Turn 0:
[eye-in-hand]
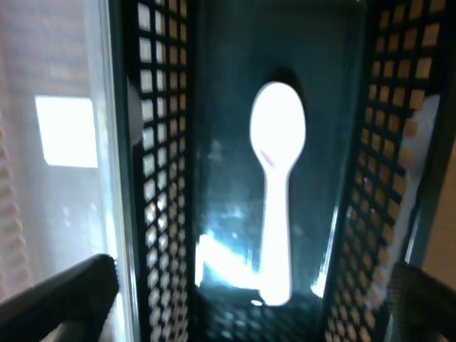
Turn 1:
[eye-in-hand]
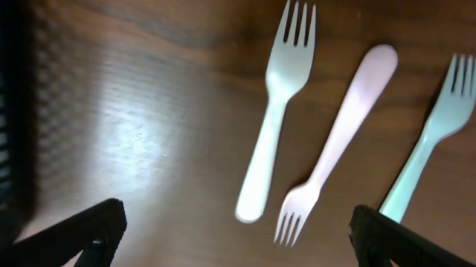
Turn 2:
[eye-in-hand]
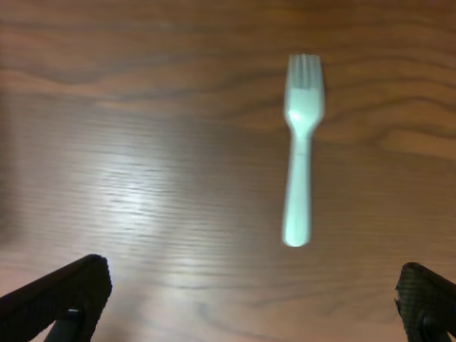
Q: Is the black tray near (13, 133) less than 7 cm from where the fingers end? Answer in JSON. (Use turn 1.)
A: {"result": false}
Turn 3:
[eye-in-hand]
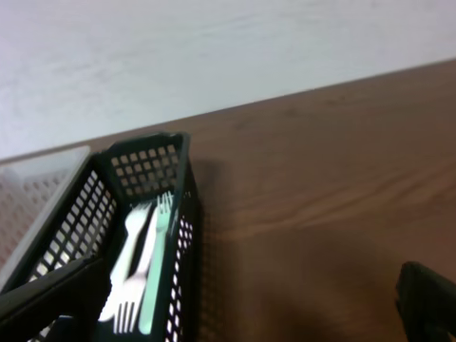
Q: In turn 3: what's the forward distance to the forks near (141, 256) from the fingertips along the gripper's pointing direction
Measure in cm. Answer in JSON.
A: {"result_cm": 16.9}
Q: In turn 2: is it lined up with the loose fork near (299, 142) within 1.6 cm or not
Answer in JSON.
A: {"result": false}
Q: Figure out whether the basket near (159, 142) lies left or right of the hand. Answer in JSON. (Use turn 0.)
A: {"result": "left"}
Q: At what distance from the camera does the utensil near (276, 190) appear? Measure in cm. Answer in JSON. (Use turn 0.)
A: {"result_cm": 20.6}
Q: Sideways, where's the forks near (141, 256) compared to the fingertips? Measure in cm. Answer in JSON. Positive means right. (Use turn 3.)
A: {"right_cm": -11.0}
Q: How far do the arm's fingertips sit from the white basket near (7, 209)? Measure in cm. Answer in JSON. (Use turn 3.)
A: {"result_cm": 38.6}
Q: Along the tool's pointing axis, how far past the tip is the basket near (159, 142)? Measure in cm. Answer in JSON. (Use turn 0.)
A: {"result_cm": 6.5}
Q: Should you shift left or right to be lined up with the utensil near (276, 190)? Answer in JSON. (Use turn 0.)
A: {"result": "right"}
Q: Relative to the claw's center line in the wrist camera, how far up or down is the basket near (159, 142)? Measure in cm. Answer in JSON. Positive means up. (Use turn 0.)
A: {"up_cm": 2.2}
